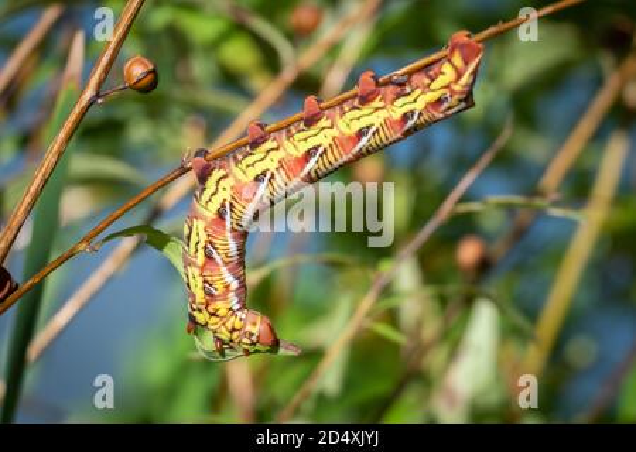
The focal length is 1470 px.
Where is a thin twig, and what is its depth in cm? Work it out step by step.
Location: (392, 273)
Edges: (279, 420), (510, 120)
Size in the image = √((510 - 279)² + (420 - 120)²) = 379 px
Real size ≈ 6.5 cm
Depth = focal length × real size / size in the image = 1470 × 6.5 / 379 = 25.2 cm
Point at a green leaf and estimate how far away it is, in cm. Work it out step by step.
Location: (154, 242)
Edges: (115, 232), (181, 253)
Size in the image = √((181 - 115)² + (253 - 232)²) = 69 px
Real size ≈ 1.0 cm
Depth = focal length × real size / size in the image = 1470 × 1.0 / 69 = 21.3 cm
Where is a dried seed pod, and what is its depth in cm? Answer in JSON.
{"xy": [471, 254], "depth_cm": 28.3}
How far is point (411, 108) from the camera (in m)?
0.202
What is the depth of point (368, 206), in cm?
36.7
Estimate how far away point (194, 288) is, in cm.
21.0
